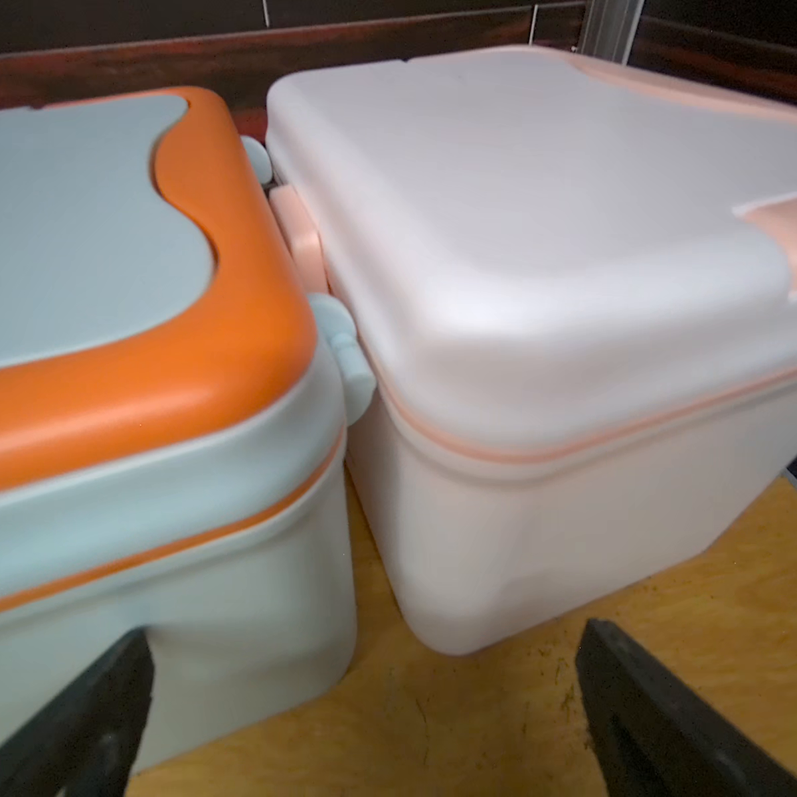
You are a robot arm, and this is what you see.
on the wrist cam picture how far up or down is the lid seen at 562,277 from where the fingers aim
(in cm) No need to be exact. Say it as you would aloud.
seven centimetres up
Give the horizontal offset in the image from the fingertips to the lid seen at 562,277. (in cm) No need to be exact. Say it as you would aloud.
four centimetres right
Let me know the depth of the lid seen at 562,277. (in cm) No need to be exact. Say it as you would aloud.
eight centimetres
